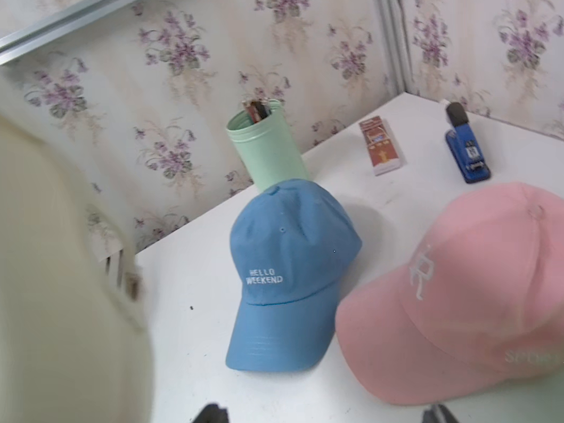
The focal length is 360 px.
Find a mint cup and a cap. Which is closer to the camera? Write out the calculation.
Mint cup: at (268, 149), depth ≈ 62.2 cm
Cap: at (287, 247), depth ≈ 43.8 cm
Comparison: 43.8 < 62.2
Closer: cap
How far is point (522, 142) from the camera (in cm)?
57.6
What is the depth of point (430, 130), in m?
0.69
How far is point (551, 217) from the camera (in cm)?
32.6
